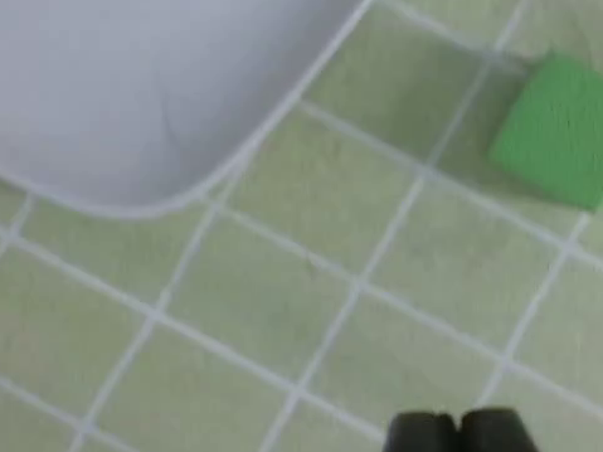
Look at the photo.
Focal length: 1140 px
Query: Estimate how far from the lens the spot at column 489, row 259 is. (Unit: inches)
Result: Around 13.2 in.
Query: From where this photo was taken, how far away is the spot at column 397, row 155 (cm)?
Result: The camera is 33.9 cm from the spot at column 397, row 155.
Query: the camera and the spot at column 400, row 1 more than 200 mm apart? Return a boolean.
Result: true
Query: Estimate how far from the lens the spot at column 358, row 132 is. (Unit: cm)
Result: Looks like 34.0 cm.
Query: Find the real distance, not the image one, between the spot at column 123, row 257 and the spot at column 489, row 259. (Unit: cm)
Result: About 10.8 cm, straight-line.
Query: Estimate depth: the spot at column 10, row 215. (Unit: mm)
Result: Approximately 348 mm.
